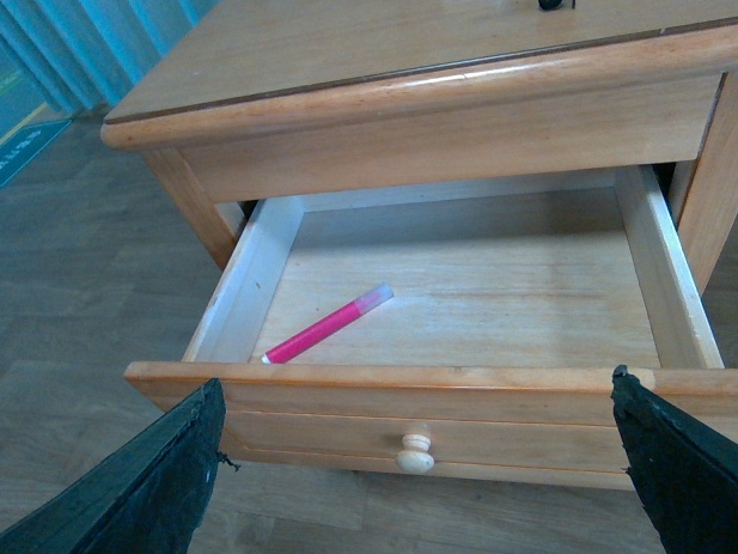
round knob in frame	Yes.
pixel of the pink marker	(328, 326)
range to the surface at (477, 513)	22.7 inches.
distance camera to the open drawer at (528, 427)	10.5 inches.
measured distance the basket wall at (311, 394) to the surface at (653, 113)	Not found.
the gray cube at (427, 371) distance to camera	Not in view.
